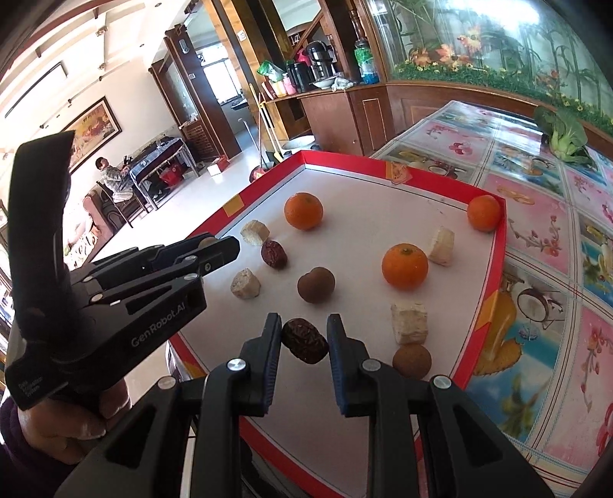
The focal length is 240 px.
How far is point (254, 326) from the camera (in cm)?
16.6
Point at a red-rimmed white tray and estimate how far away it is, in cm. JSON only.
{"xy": [320, 448], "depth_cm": 10.0}
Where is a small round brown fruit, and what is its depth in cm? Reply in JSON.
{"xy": [316, 286], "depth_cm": 15.5}
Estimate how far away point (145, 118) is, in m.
3.171
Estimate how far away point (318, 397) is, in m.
0.121
